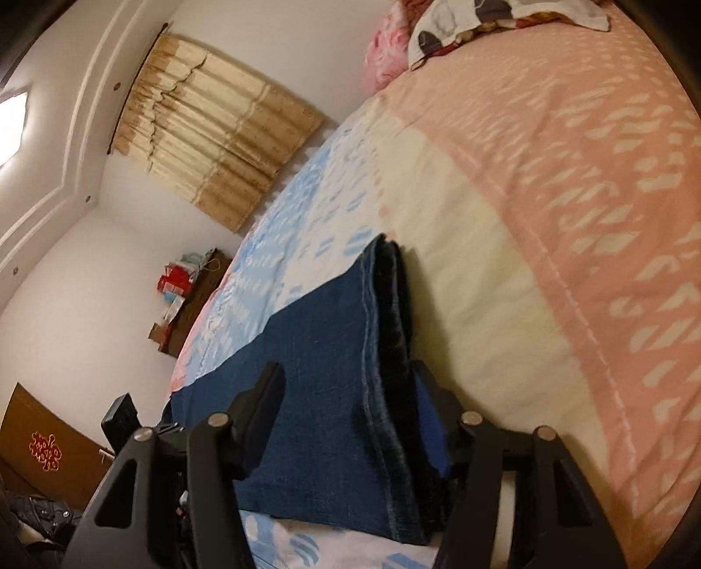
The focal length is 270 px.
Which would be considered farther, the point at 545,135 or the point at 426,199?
the point at 426,199

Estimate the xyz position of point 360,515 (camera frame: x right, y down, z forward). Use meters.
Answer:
(0.008, 0.090, 0.084)

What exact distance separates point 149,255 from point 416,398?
3598 mm

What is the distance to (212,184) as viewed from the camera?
225.3cm

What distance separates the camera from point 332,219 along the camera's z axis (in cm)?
29.6

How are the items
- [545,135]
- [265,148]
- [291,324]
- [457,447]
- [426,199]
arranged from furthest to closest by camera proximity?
[265,148] > [291,324] > [426,199] > [545,135] > [457,447]

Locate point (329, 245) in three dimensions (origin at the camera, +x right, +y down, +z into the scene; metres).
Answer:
(-0.012, -0.051, 0.253)

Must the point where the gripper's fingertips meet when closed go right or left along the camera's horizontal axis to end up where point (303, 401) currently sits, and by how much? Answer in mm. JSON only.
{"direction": "left", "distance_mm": 23}

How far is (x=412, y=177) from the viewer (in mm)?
190

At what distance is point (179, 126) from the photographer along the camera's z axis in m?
1.78

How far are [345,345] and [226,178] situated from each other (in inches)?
103.55

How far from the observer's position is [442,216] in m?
0.14

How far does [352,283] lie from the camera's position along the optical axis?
0.15 metres

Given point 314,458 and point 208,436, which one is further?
point 314,458

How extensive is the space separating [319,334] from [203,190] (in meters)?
2.78

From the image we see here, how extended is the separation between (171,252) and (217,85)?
212.7cm

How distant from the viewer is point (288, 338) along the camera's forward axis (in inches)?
7.23

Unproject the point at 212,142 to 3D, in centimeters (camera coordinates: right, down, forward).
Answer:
(-119.6, -144.9, 194.6)

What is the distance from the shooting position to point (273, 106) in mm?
1757

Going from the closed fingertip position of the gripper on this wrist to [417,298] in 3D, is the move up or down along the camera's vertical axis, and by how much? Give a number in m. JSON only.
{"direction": "up", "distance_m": 0.037}

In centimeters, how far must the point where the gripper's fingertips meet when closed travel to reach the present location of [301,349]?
4.5

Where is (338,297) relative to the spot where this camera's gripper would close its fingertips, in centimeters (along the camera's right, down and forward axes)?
(-0.3, -3.7, 2.8)

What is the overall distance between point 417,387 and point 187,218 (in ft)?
10.42

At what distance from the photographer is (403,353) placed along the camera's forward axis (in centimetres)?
10.8

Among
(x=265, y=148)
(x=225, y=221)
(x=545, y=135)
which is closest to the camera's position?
(x=545, y=135)

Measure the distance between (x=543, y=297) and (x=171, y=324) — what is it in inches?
99.98
